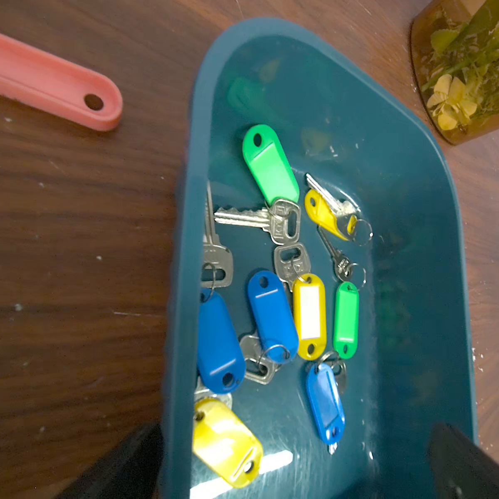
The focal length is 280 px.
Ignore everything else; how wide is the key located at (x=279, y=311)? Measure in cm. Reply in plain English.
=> The key located at (x=279, y=311) is roughly 2.1 cm across.
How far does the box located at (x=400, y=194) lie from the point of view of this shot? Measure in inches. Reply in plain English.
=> The camera is separated from the box located at (x=400, y=194) by 7.4 in.
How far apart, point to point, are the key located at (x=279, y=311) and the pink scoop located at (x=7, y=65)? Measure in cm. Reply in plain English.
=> The real-world distance between the key located at (x=279, y=311) and the pink scoop located at (x=7, y=65) is approximately 14.3 cm.
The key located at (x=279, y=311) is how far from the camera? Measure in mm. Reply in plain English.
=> The key located at (x=279, y=311) is at a depth of 156 mm.
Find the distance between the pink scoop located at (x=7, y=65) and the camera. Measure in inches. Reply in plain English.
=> The camera sees the pink scoop located at (x=7, y=65) at a depth of 3.9 in.
